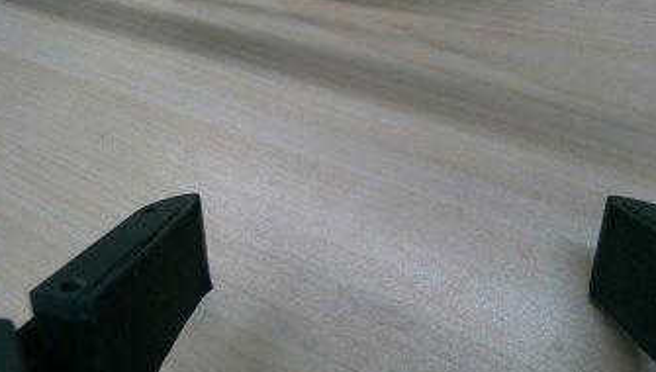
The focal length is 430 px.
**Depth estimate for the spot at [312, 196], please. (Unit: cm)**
12.5 cm

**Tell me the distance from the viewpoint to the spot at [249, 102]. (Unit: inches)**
5.8 in

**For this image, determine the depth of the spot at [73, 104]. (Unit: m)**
0.167 m

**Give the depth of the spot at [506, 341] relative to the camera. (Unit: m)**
0.095 m

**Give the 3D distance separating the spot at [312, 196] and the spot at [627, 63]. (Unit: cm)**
10.5 cm

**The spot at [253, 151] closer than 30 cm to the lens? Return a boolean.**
True

